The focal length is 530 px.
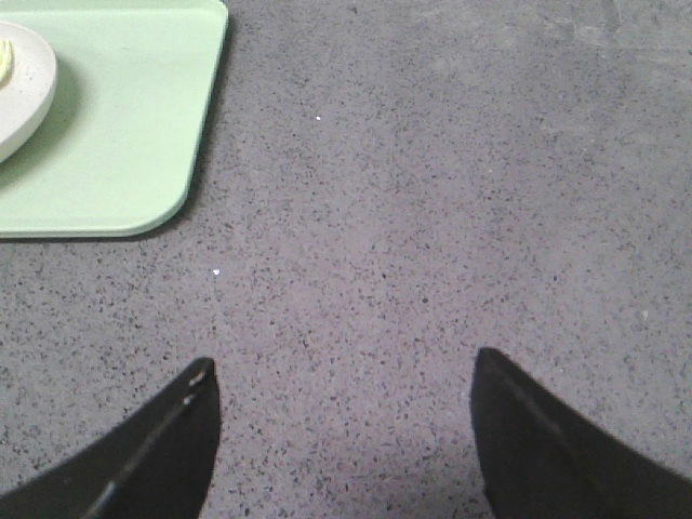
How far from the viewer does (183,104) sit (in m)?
0.391

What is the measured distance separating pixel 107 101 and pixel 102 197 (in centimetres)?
10.0

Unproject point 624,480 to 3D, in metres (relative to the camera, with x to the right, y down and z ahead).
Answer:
(0.035, 0.029, 0.067)

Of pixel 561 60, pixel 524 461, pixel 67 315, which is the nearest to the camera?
pixel 524 461

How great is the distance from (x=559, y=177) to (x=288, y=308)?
19.2cm

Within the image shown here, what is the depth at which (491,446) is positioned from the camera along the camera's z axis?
0.103 metres

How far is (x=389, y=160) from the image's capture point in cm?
35.4

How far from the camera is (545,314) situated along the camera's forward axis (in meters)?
0.280

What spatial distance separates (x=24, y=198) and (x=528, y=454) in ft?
1.131

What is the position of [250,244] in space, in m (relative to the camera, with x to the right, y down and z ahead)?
(-0.054, -0.001, 0.312)

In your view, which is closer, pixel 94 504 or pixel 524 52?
pixel 94 504

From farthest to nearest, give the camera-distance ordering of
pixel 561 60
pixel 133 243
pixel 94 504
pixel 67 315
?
pixel 561 60 > pixel 133 243 > pixel 67 315 > pixel 94 504

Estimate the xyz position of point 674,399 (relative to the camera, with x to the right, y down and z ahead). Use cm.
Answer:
(15.5, 7.1, 25.1)

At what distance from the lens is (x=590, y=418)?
0.246m

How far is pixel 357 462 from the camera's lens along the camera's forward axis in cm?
23.6

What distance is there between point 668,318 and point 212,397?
259 mm

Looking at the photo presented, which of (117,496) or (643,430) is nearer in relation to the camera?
(117,496)

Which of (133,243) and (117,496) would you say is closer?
(117,496)

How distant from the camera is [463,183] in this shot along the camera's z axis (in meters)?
0.339

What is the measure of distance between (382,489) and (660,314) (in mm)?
170

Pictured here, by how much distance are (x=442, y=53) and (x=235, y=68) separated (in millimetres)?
165

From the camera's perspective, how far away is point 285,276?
298mm

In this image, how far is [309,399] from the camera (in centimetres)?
25.4
